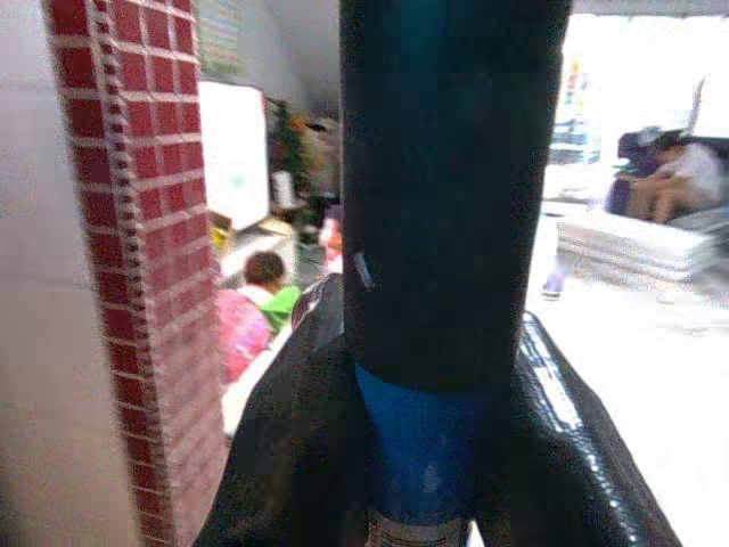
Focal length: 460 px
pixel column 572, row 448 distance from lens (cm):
5.5
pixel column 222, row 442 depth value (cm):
83.1
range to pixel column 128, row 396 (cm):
63.7
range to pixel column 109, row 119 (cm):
50.5
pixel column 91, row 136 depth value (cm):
52.0
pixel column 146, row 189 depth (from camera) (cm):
55.7
